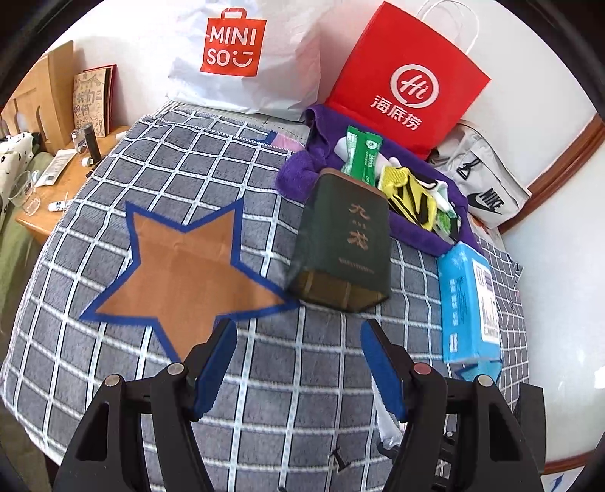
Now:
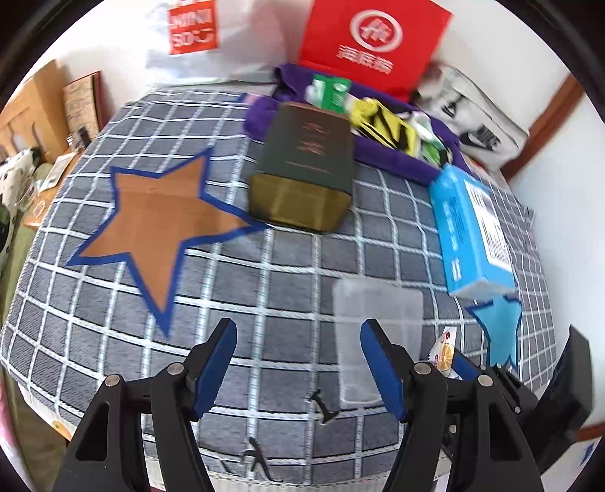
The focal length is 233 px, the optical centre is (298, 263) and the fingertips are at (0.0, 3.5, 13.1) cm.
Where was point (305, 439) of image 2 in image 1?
[324, 485]
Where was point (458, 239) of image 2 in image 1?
[459, 316]
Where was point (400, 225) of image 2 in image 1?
[411, 301]
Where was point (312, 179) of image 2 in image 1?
[359, 281]
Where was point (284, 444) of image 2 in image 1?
[307, 489]
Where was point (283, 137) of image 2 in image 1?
[329, 221]
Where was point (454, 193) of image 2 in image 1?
[462, 273]
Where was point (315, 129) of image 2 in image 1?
[360, 214]
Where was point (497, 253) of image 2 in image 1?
[490, 329]
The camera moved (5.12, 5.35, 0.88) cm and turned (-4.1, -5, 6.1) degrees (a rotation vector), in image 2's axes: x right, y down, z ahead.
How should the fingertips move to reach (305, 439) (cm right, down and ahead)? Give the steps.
Same point in image 1: (324, 485)
Lens distortion: too large to triangulate
Depth ≈ 13.7 cm
Right of the camera ≈ 0.5 cm
Down from the camera ≈ 13.2 cm
From the fingertips = (right, down, depth) − fingertips = (0.5, 13.2, 13.7) − (0.0, 3.5, 13.1) = (0.5, 9.7, 0.6) cm
Would closing now pinch that exact spot? no
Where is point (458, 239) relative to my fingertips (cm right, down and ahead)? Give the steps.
Same point in image 1: (459, 316)
Lens distortion: too large to triangulate
Depth ≈ 21.1 cm
Right of the camera ≈ 17.5 cm
Down from the camera ≈ -2.6 cm
From the fingertips = (right, down, depth) − fingertips = (17.5, -2.6, 21.1) − (0.0, 3.5, 13.1) = (17.5, -6.1, 8.0) cm
Would closing now pinch that exact spot? no
